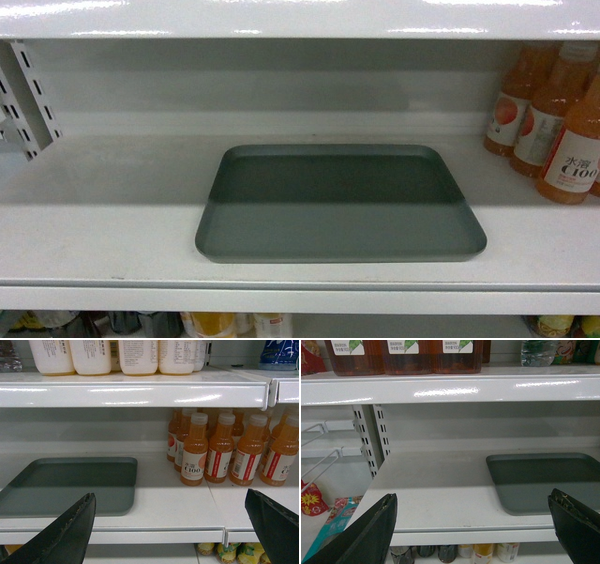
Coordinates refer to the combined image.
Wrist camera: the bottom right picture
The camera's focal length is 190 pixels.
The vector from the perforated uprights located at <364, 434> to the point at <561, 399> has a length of 584mm.
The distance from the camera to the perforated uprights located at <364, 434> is 634mm.
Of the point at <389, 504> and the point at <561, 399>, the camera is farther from the point at <561, 399>.
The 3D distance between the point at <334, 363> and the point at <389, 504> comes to 278mm.
